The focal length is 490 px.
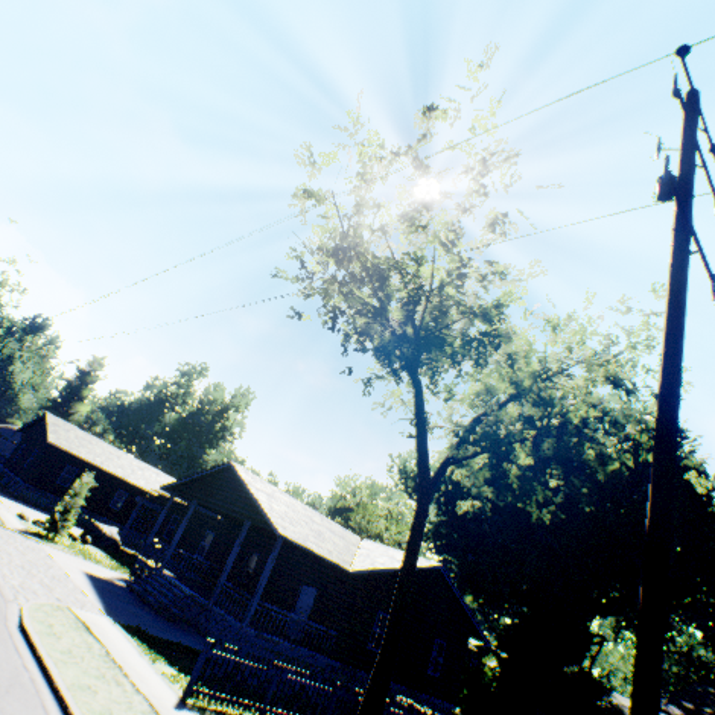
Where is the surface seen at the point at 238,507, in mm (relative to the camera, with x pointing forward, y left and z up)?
(22666, 5607, -6842)

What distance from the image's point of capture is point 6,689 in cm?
808

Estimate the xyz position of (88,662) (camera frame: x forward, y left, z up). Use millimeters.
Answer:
(10720, 5904, -6622)

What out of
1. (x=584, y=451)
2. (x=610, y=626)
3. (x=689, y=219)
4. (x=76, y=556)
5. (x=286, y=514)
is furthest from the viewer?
(x=610, y=626)

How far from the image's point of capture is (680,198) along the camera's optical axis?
6.38 meters

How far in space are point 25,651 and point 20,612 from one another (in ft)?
8.25

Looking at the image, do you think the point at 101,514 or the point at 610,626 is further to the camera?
the point at 610,626

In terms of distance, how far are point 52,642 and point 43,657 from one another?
1.14 m

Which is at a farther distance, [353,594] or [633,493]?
[633,493]

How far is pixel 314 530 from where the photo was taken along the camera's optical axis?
2345 cm

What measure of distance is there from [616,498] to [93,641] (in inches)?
1524

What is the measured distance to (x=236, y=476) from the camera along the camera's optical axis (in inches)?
948

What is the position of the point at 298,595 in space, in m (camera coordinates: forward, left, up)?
(24.38, 2.97, -11.42)

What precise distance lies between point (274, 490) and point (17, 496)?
23.0 metres

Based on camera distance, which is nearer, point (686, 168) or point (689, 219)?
point (689, 219)

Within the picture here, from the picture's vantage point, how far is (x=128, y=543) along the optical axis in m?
42.3

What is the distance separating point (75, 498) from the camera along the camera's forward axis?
25.9 m

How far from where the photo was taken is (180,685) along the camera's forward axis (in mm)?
12393

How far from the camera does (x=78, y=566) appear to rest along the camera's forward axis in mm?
21282

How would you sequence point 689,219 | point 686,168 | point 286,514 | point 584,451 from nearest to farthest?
point 689,219 → point 686,168 → point 584,451 → point 286,514

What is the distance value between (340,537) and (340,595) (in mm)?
3402

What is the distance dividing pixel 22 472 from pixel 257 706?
36159 millimetres

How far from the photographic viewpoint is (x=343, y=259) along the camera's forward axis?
770 inches
